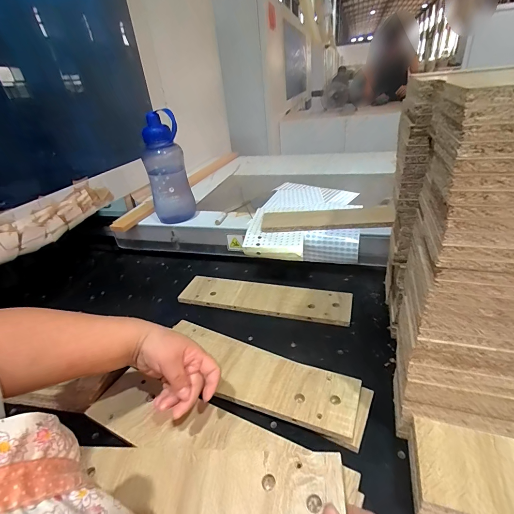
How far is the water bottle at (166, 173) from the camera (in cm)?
80.1
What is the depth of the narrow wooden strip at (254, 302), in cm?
67.4
